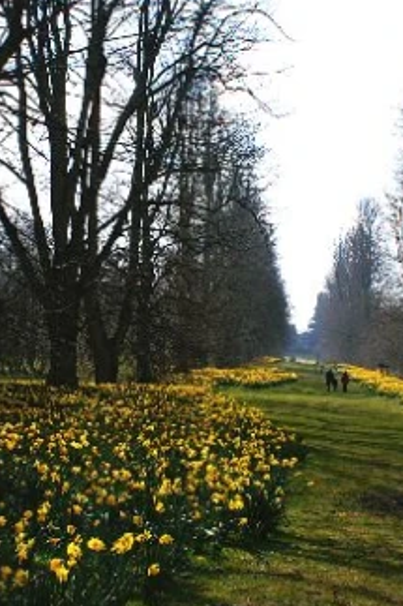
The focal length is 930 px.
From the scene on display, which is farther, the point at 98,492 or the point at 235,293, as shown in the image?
the point at 235,293

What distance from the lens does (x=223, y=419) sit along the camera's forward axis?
12.0 metres

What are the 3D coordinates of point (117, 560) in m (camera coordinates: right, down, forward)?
(-0.48, 1.45, 5.26)

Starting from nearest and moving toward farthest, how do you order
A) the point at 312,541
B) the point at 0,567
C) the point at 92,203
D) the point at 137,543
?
the point at 0,567
the point at 137,543
the point at 312,541
the point at 92,203

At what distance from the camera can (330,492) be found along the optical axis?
31.4ft

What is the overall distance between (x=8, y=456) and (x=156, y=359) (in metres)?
13.1

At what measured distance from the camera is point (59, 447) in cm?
816

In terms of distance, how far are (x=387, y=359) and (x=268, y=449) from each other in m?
54.2

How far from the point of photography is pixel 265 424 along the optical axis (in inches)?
498

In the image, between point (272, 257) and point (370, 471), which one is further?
point (272, 257)

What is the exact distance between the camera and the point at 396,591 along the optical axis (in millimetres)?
5964

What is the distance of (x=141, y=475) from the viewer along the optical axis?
745 cm

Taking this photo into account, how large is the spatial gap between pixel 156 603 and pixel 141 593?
122mm

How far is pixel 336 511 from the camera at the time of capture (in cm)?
861

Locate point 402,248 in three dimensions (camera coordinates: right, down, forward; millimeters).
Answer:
(10323, -2820, 48896)

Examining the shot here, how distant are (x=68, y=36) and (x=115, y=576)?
623 inches

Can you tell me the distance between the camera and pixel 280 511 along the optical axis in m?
7.45

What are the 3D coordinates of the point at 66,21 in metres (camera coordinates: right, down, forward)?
(-2.67, -5.56, 18.28)

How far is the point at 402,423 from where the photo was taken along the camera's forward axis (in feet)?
63.8

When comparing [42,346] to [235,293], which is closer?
[42,346]

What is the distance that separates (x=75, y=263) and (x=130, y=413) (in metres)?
3.08

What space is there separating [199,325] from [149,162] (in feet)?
15.6

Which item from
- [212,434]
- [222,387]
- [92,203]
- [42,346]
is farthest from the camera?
[222,387]
